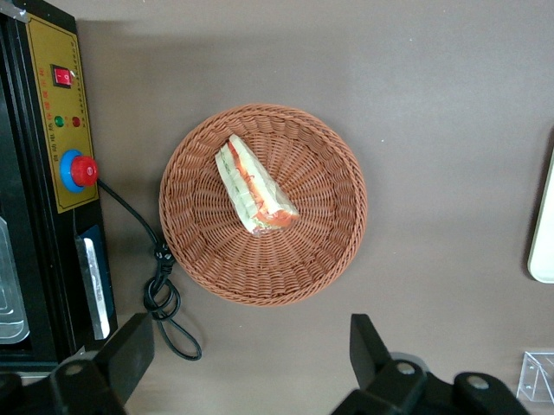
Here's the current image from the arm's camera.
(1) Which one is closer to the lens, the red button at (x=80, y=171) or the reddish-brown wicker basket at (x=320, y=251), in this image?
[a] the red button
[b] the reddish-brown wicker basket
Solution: [a]
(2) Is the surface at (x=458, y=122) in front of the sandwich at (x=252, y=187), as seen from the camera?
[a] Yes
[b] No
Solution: [b]
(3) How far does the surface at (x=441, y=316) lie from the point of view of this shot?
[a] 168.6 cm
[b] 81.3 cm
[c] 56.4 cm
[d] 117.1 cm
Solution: [c]
